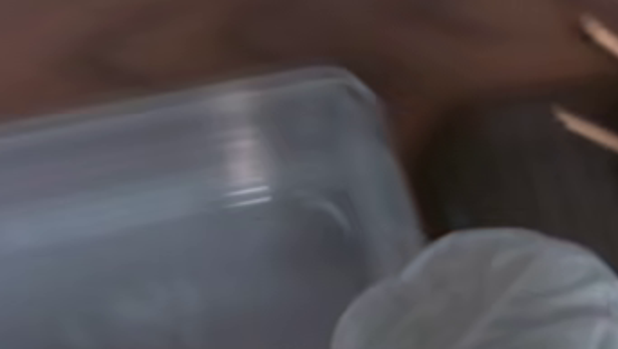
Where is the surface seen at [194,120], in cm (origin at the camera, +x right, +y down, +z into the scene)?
(-6.3, -3.0, 34.1)

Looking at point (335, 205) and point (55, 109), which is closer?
point (335, 205)

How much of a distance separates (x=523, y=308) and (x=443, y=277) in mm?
15

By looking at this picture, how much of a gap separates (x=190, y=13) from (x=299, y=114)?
95 mm

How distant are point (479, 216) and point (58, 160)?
228mm

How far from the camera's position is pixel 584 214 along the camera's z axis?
0.30 meters

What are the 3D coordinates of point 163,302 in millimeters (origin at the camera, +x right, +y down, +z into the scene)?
(-73, 66, 306)

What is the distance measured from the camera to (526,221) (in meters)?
0.30

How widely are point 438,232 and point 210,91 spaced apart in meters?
0.15

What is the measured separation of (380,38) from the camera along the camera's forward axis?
35.0cm

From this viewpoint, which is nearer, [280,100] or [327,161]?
[327,161]

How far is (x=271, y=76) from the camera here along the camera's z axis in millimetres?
348

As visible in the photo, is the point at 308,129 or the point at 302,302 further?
the point at 308,129

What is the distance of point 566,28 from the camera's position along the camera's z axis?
0.34m

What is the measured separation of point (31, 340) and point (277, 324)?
123 millimetres

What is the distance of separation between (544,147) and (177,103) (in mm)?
208

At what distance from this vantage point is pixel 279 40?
35.6 cm

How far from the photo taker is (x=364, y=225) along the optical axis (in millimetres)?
306

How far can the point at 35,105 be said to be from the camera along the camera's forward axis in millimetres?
357

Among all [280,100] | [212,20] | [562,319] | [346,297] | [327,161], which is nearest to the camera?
[562,319]

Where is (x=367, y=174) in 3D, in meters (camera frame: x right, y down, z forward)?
(0.032, 0.000, 0.314)

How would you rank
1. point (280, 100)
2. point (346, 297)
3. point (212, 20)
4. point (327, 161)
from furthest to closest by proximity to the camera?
point (212, 20)
point (280, 100)
point (327, 161)
point (346, 297)

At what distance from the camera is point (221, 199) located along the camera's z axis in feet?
1.06
